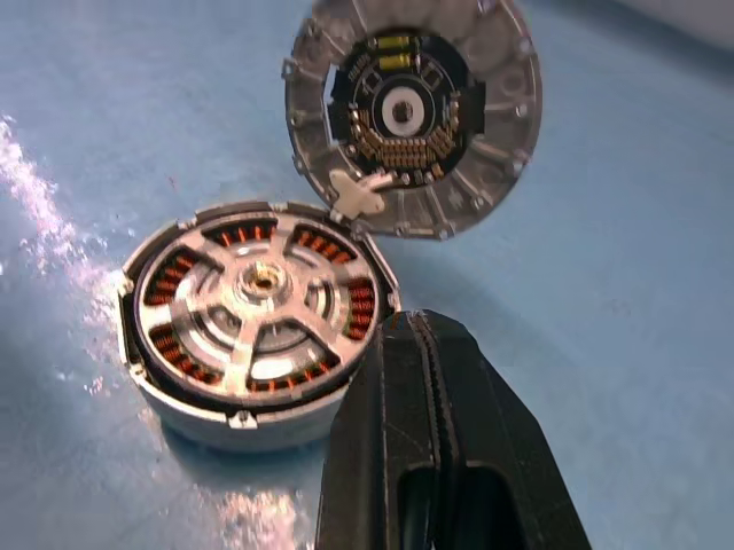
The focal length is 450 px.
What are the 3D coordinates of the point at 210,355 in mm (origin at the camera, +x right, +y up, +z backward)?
(-49, -26, -144)

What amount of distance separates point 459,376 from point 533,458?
17mm

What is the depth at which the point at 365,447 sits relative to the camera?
0.064 metres

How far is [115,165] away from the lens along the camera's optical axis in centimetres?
23.9

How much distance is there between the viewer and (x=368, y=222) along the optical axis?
0.583 ft

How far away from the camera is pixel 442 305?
0.677ft

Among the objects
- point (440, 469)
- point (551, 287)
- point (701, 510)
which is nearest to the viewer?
point (440, 469)

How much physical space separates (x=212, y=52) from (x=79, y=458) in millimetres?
275

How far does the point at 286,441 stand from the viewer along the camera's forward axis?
142 millimetres

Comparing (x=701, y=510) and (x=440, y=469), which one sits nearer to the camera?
(x=440, y=469)

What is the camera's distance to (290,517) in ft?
0.481

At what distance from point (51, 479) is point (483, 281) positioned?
0.187 metres

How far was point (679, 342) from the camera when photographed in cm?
21.0

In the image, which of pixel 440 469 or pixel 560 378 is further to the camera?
pixel 560 378

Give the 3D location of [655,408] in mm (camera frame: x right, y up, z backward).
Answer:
(121, -55, -185)

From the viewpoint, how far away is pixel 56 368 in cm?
17.0

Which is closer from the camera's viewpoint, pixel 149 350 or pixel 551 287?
pixel 149 350

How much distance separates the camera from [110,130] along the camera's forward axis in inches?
10.00

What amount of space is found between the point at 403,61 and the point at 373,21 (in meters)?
0.016

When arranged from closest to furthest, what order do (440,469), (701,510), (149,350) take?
1. (440,469)
2. (149,350)
3. (701,510)

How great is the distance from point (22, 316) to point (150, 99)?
0.519 ft

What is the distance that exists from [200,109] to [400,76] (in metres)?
0.172

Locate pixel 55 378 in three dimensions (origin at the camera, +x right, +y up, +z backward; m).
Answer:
(-0.115, -0.039, -0.167)
